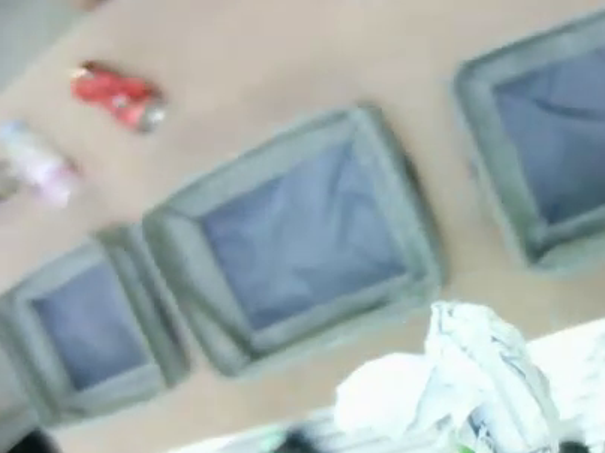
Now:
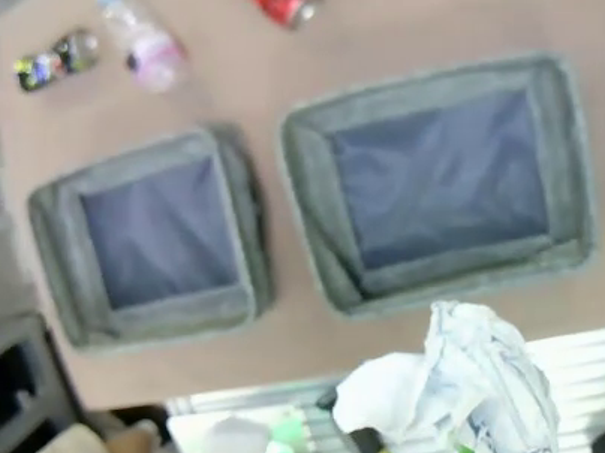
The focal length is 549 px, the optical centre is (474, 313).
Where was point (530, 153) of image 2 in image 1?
[372, 198]
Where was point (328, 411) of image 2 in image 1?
out of view
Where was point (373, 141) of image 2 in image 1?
[233, 217]
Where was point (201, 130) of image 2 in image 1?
[90, 237]
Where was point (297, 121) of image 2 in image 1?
[164, 213]
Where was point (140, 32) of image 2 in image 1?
[38, 159]
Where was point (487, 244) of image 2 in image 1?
[354, 292]
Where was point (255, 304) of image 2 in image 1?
[163, 378]
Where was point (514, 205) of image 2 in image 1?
[371, 251]
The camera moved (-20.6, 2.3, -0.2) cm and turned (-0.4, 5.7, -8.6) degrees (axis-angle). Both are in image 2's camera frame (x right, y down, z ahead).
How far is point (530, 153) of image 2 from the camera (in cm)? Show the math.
Same point in image 1: (372, 198)
Lens distortion: too large to triangulate
Depth by eye ≈ 56.6 cm
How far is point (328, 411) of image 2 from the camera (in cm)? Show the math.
Same point in image 1: out of view, so can't triangulate
Depth by eye ≈ 82.2 cm
